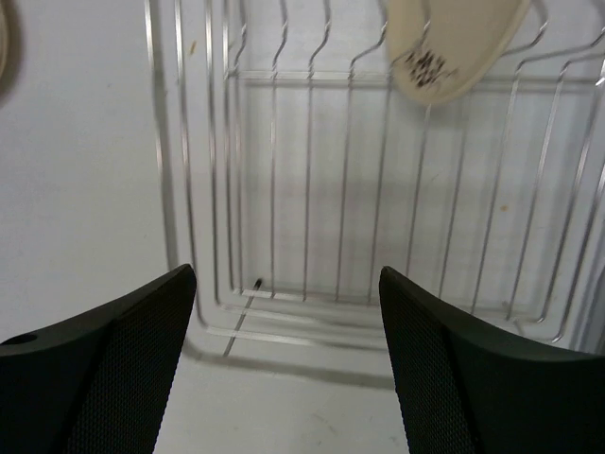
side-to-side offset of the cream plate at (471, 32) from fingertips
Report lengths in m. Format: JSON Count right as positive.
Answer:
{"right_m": 0.101}
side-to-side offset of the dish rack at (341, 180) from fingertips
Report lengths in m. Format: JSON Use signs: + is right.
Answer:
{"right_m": 0.040}
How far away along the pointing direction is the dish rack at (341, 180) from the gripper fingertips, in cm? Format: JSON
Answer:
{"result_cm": 16.5}
